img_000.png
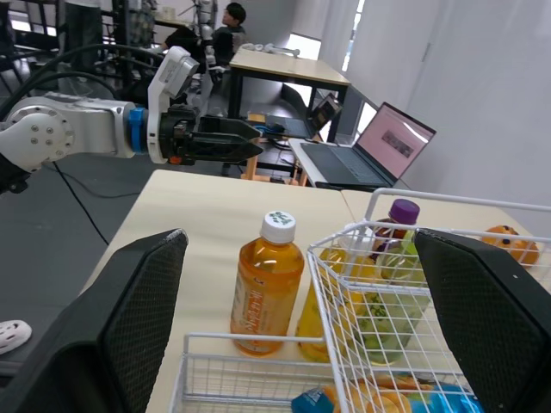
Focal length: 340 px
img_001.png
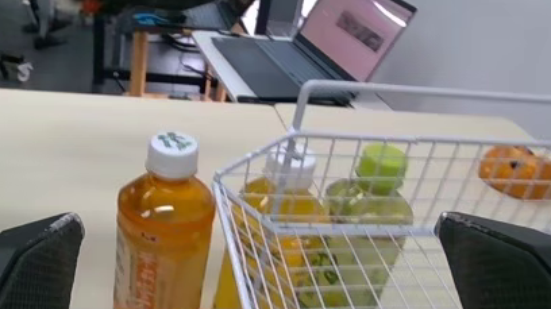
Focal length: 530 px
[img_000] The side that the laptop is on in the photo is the right.
